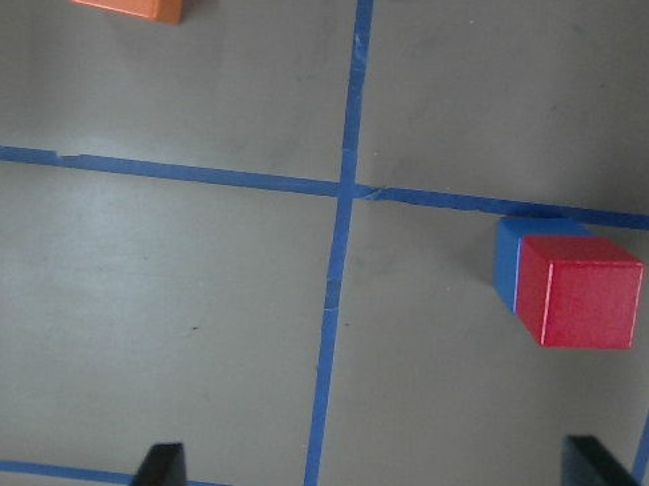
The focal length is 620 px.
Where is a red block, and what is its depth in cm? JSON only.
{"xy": [580, 282], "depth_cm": 31.7}
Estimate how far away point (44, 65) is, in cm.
38.9
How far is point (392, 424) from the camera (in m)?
0.45
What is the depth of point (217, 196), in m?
0.41
